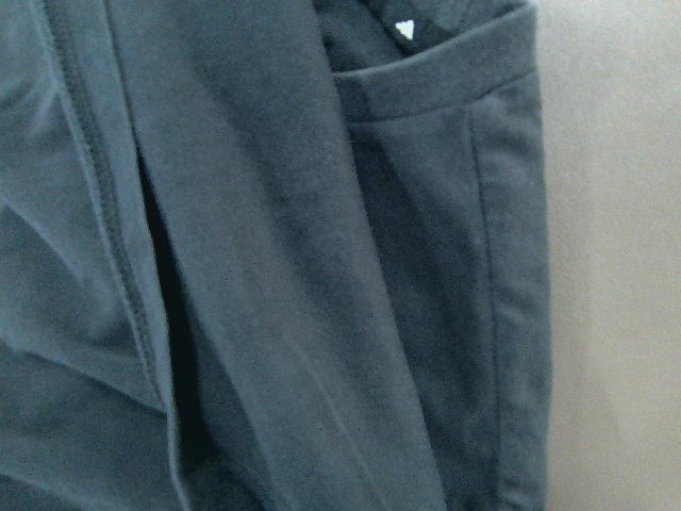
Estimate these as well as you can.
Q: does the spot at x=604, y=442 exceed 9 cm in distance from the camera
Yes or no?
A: Yes
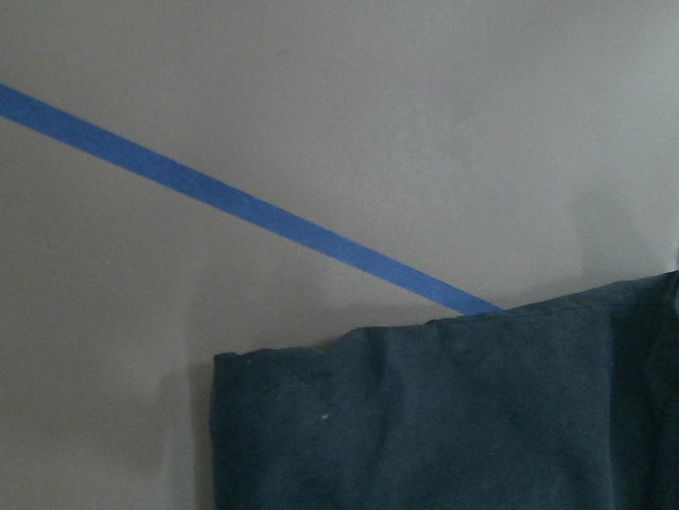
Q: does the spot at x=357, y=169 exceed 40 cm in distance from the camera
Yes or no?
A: No
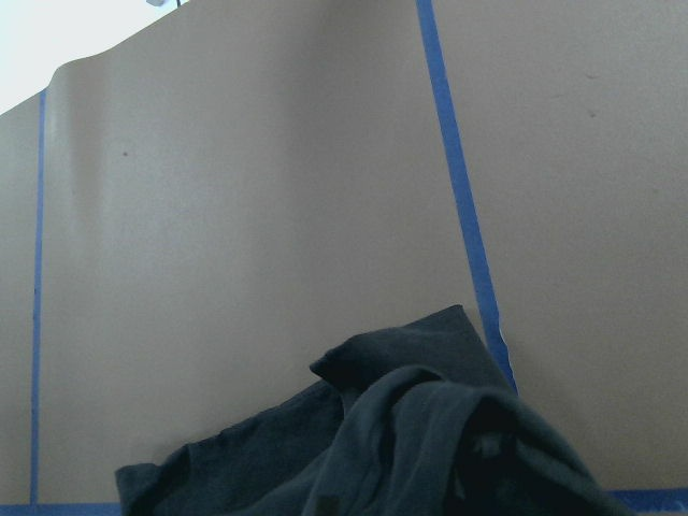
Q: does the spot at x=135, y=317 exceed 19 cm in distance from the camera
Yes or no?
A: Yes
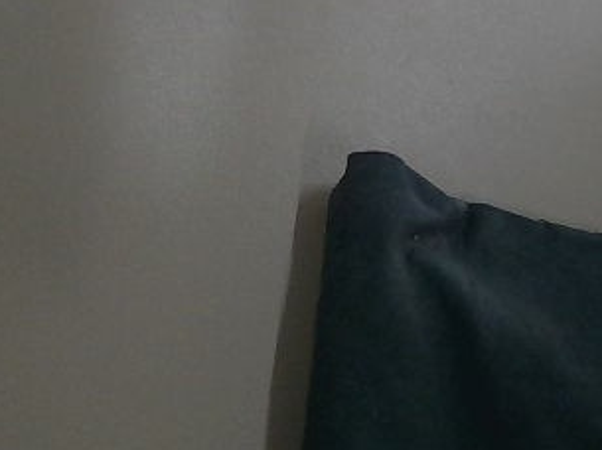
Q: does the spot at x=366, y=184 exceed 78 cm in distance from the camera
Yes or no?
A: No
